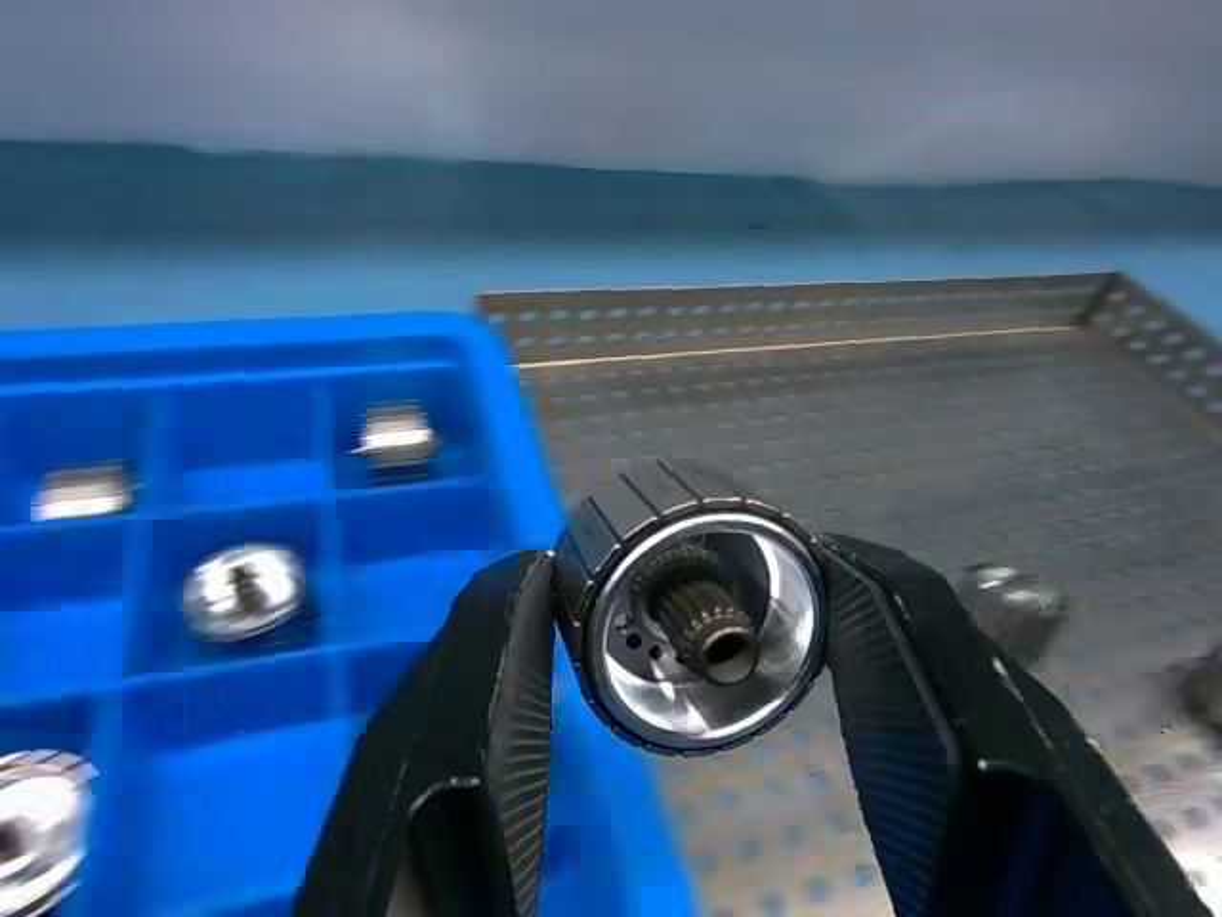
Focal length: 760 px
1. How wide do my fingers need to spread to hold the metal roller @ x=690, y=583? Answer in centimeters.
3.5 centimeters
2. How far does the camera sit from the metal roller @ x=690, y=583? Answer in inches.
3.9 inches
